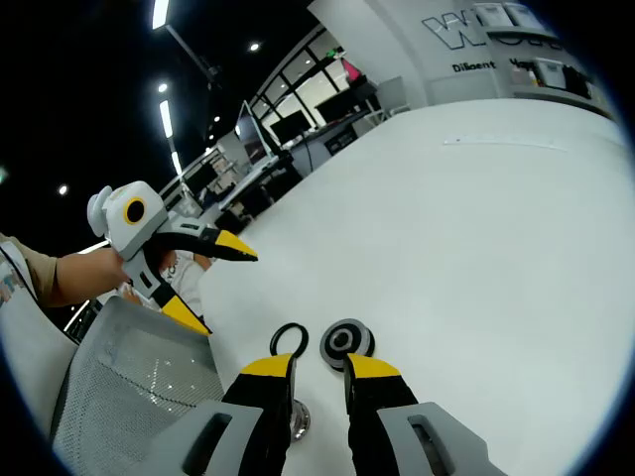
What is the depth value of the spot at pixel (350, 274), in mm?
234 mm
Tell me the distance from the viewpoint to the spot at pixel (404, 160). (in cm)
39 cm
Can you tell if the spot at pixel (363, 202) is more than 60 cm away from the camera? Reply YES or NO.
NO
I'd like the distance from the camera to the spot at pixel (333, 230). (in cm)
32 cm
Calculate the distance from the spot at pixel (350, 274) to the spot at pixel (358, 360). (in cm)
15 cm
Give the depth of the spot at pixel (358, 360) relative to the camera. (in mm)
93 mm
